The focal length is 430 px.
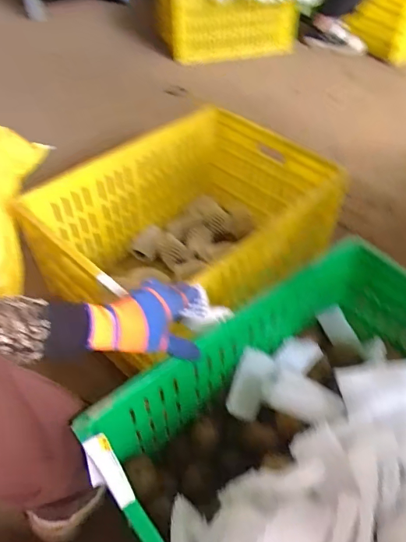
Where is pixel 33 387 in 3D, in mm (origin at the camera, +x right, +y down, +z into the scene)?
(-173, 119, 446)

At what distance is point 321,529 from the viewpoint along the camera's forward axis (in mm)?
401

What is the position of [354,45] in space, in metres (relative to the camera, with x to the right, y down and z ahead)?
(0.596, -0.888, 1.713)

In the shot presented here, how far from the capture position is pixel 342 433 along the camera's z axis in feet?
1.559

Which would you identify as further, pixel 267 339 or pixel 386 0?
pixel 386 0

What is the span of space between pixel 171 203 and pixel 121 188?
6.04 inches

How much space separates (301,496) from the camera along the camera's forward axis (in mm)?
427

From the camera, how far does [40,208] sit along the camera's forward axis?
733 mm

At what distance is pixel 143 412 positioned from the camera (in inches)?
21.33

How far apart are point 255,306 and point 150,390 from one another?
17.4 centimetres

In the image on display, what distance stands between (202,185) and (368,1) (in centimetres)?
116.4

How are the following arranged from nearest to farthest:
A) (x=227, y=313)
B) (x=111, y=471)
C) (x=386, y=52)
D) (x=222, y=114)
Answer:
(x=111, y=471) < (x=227, y=313) < (x=222, y=114) < (x=386, y=52)

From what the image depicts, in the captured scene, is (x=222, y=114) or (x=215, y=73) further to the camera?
(x=215, y=73)

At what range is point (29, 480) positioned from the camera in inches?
18.14

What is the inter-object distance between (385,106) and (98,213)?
1.207 metres

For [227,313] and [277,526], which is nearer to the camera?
[277,526]

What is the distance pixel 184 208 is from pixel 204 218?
0.176 ft

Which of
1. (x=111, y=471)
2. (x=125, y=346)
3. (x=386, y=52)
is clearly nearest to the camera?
(x=111, y=471)

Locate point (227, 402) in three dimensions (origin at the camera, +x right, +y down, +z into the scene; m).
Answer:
(0.033, 0.181, 0.594)

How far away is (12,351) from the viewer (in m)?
0.428

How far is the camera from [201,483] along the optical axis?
22.72 inches

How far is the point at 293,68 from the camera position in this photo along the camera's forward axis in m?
1.600

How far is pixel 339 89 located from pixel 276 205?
0.830m
